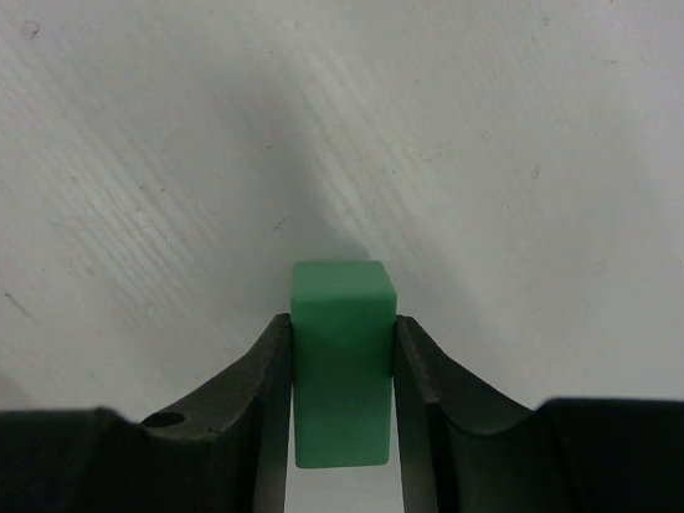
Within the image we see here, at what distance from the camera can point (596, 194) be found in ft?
0.556

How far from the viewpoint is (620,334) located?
0.186m

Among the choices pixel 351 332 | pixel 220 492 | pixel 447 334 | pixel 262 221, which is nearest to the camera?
pixel 220 492

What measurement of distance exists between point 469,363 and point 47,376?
5.76 inches

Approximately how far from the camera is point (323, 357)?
13.3 centimetres

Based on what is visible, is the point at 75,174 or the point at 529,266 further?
the point at 529,266

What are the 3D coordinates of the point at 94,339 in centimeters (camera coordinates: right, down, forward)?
(-8.1, 2.7, 16.0)

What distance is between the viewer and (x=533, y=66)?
0.153 m

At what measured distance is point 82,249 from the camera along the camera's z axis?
0.497ft

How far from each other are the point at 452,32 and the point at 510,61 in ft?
0.069

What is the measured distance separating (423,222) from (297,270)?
4.7 centimetres

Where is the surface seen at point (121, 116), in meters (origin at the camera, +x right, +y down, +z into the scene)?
(-0.064, -0.041, 0.142)

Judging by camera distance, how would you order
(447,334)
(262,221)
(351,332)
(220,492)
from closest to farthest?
1. (220,492)
2. (351,332)
3. (262,221)
4. (447,334)

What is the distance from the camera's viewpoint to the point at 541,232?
172 millimetres

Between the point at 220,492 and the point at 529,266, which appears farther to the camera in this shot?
the point at 529,266

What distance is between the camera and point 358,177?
0.518 feet

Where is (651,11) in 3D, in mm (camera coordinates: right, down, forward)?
(100, -79, 154)

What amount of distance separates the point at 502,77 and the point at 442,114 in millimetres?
22

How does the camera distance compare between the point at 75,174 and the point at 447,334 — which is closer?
the point at 75,174

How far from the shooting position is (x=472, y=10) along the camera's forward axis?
0.146 meters

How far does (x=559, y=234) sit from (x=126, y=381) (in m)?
0.159

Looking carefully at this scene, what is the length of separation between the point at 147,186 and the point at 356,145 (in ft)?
0.215

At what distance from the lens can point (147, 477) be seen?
0.037 meters
